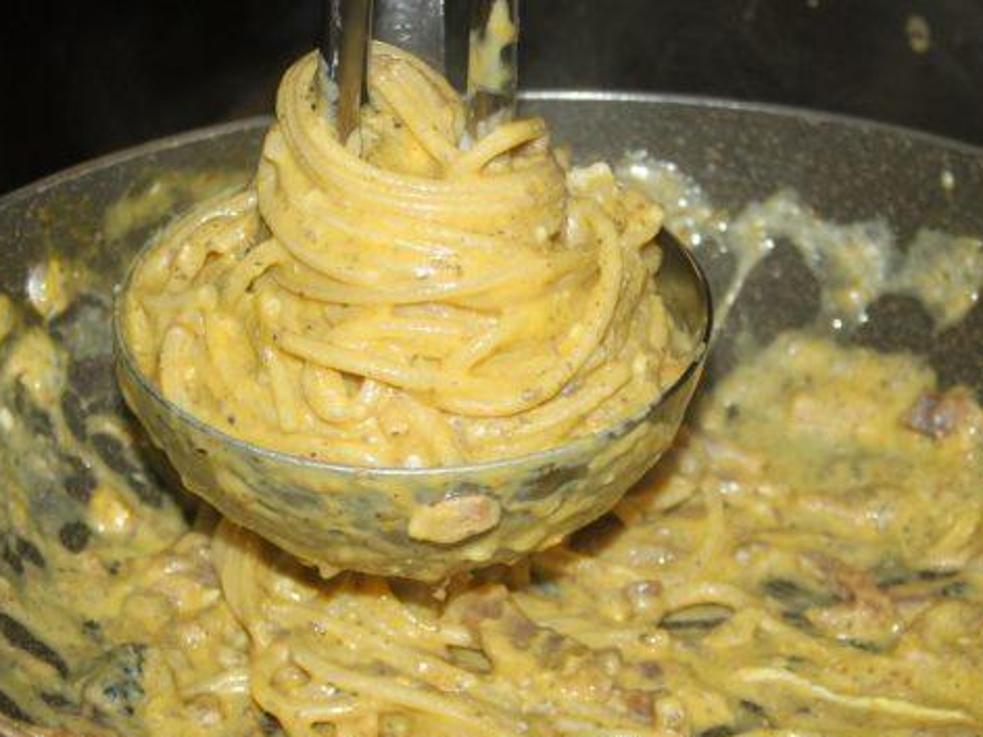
Before I do anything, I need to know how wide the ladle bowl at (422, 495) is.
8.3cm
Width across the carbonara pasta at (405, 287), please.
9.2cm
please estimate depth for the ladle bowl at (422, 495)
56.8cm
I'd like the distance from the camera to the carbonara pasta at (405, 287).
57.9cm
